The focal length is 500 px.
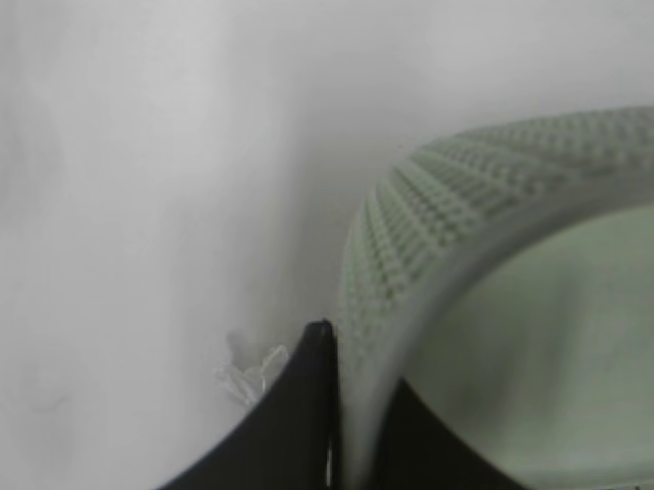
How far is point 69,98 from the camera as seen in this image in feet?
0.634

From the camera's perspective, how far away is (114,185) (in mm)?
205

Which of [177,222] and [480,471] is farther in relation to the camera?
[177,222]

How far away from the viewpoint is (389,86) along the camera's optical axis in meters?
0.205

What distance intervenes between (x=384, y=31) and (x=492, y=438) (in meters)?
0.153

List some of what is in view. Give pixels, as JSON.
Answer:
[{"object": "perforated wall", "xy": [429, 205]}]

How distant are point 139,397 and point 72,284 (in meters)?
0.063

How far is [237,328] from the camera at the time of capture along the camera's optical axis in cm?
23.1

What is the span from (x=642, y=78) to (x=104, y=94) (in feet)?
0.719

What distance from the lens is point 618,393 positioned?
166 mm

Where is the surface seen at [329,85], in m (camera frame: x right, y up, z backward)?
(0.001, 0.058, -0.202)

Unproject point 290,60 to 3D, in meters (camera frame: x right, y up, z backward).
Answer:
(-0.014, 0.066, -0.198)

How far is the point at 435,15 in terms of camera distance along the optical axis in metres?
0.199

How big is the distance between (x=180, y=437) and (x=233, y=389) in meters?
0.060

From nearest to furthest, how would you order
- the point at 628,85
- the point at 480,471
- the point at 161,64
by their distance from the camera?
the point at 480,471, the point at 161,64, the point at 628,85

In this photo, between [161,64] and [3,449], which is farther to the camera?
[3,449]

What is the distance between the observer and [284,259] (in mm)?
223

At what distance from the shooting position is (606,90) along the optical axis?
0.214 m
